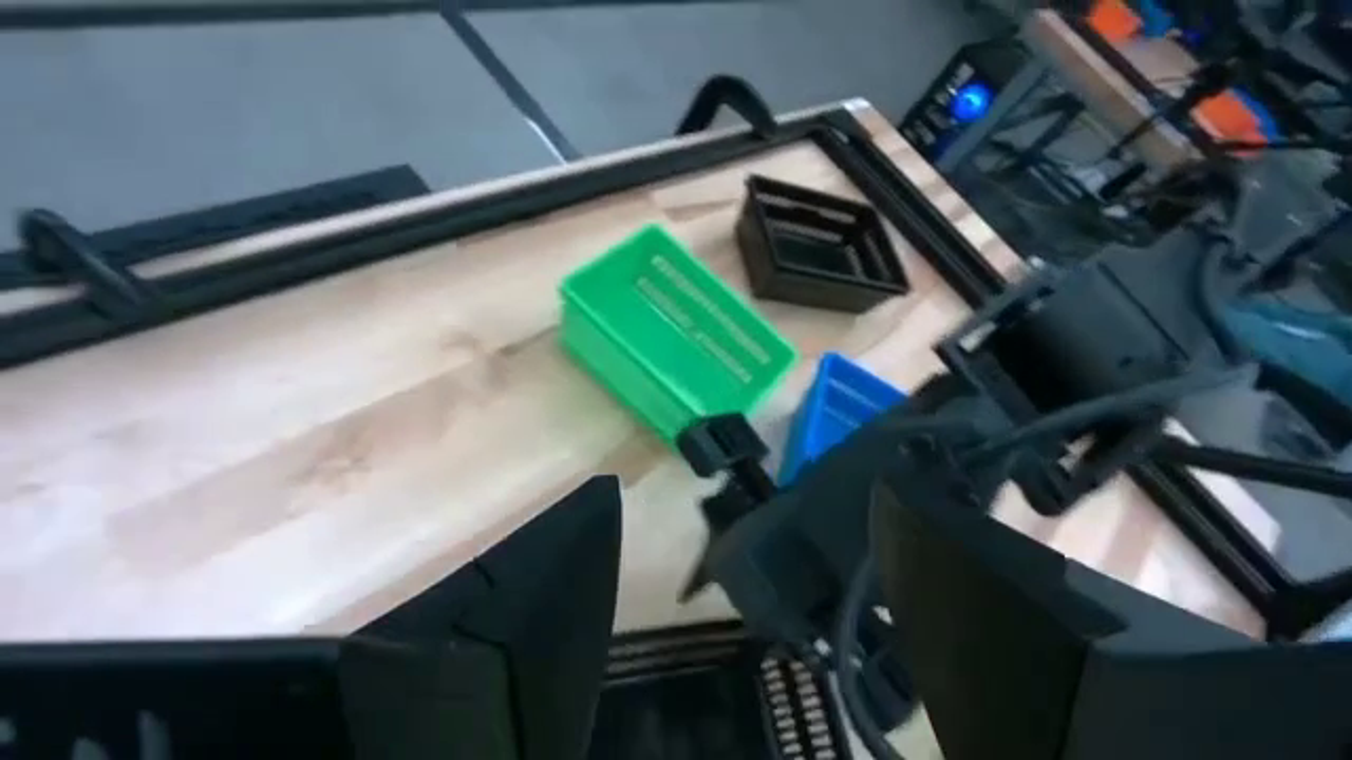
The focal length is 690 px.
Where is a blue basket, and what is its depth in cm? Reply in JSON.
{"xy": [852, 397], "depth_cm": 54.6}
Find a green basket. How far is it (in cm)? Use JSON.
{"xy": [668, 336], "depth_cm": 54.6}
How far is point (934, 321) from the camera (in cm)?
74.6
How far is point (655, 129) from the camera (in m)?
2.206
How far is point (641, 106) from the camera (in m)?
2.236
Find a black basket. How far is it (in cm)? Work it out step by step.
Pixel: (814, 243)
Opposite edges: (736, 231), (903, 268)
Size in pixels = √((903 - 736)² + (268 - 231)²) = 171 px
Real size ≈ 16.7 cm
Distance = focal length × real size / size in pixels = 690 × 16.7 / 171 = 67.4 cm
